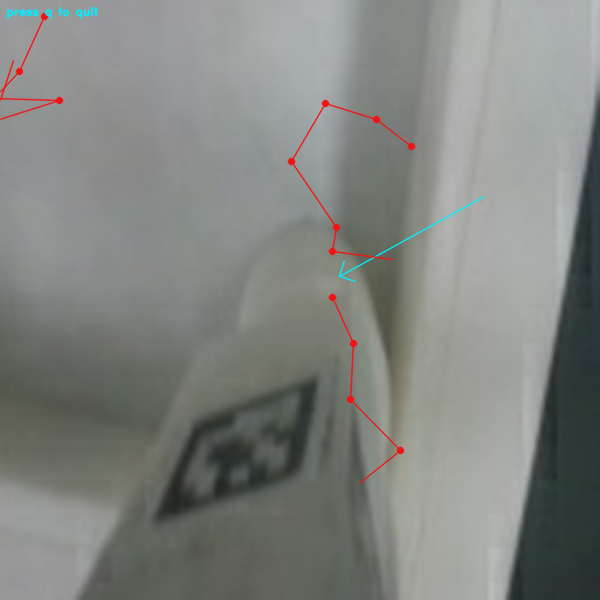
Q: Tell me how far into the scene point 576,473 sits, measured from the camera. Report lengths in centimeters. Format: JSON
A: {"estimate_cm": 17.1}
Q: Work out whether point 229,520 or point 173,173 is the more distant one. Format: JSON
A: {"estimate": "point 173,173"}
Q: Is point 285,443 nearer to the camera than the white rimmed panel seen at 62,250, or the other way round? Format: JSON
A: {"estimate": "point 285,443"}
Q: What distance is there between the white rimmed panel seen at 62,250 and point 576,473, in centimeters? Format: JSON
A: {"estimate_cm": 12.9}
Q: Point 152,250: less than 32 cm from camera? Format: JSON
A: {"estimate": true}
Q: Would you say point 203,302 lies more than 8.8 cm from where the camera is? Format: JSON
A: {"estimate": true}
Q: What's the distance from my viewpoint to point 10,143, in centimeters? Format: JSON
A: {"estimate_cm": 15.1}
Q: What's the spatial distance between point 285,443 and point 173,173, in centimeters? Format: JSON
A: {"estimate_cm": 7.0}
